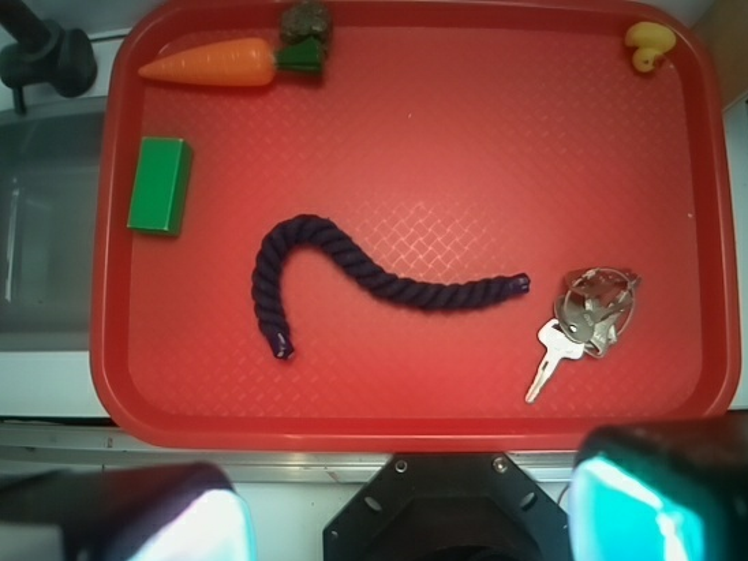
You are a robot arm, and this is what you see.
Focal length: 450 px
### Find the true width of the green block. Answer in mm.
Something like 32 mm.

### The red tray at column 410, row 415 is how far from the yellow duck at column 650, row 45, in mm?
Just about 295 mm.

### What's the straight distance from the green block at column 160, row 186 over to the orange carrot at column 210, row 63, in mm?
approx 86 mm

